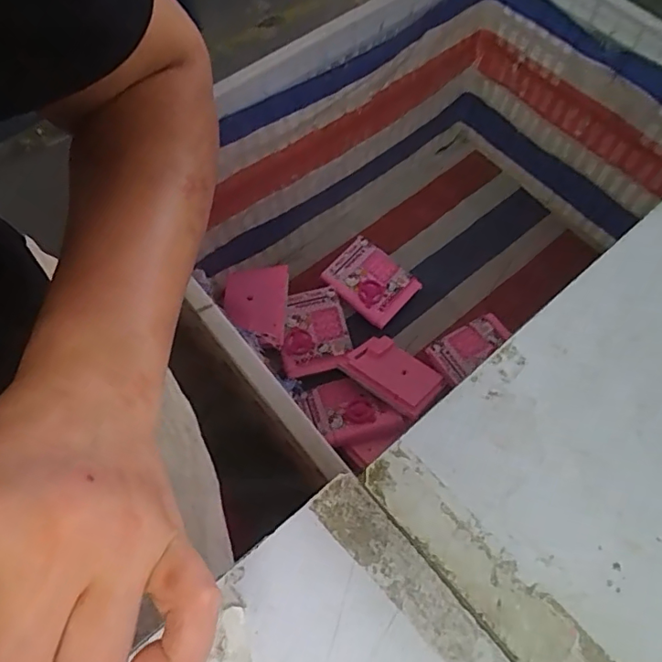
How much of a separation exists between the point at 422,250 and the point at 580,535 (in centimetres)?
89.0

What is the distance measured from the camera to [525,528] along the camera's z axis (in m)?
0.253

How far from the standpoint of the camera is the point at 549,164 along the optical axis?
109.3cm

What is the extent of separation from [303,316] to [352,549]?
760mm

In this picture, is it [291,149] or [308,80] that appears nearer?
[308,80]

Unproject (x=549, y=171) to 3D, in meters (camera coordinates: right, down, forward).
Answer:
(0.451, -0.330, 1.110)

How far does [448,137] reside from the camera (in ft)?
3.848

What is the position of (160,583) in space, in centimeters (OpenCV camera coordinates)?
(-5.5, 8.1, 17.2)

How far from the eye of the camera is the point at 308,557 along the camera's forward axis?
0.836ft

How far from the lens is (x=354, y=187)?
1071 mm

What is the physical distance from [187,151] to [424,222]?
35.69 inches

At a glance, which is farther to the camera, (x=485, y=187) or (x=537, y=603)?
(x=485, y=187)

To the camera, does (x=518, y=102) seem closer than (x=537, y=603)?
No

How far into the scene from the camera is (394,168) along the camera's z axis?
1154 mm

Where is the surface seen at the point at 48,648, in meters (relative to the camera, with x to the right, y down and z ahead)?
(-0.078, 0.088, 0.149)

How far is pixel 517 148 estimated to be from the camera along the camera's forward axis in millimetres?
1117

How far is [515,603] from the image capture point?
9.43 inches

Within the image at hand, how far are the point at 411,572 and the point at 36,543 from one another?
16.7 centimetres

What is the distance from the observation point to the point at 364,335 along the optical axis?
102.3 cm

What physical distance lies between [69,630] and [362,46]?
87.8 centimetres

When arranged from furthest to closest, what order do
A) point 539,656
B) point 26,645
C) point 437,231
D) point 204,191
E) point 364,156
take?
1. point 437,231
2. point 364,156
3. point 204,191
4. point 539,656
5. point 26,645

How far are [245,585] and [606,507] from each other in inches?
6.92

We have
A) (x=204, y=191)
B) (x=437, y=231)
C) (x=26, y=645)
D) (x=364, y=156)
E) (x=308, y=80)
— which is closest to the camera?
(x=26, y=645)
